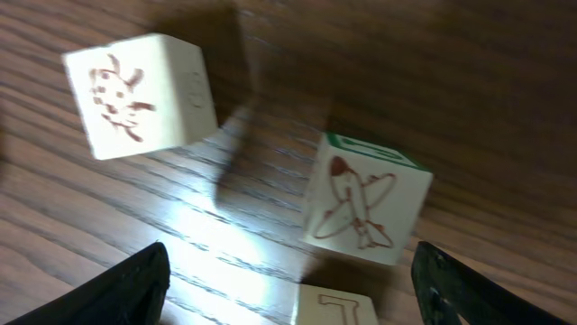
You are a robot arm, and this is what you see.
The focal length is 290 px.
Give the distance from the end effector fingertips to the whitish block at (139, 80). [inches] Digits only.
2.8
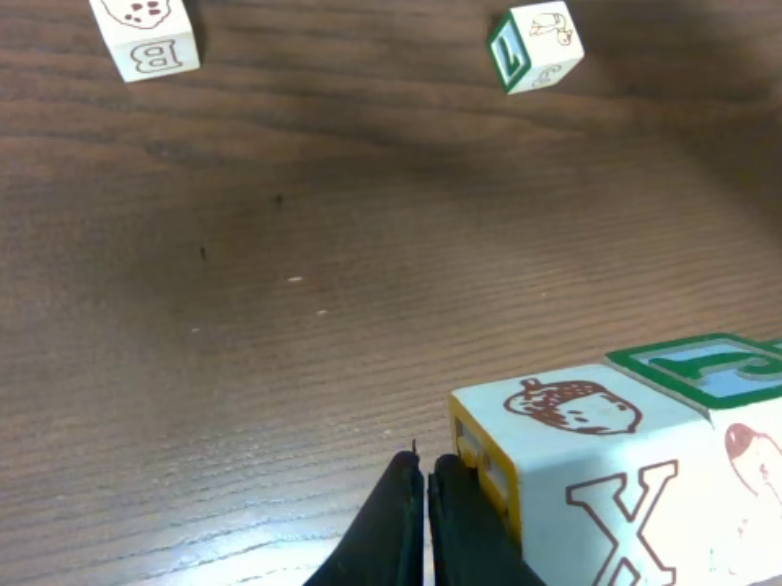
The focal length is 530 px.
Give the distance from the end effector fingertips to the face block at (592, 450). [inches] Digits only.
1.2
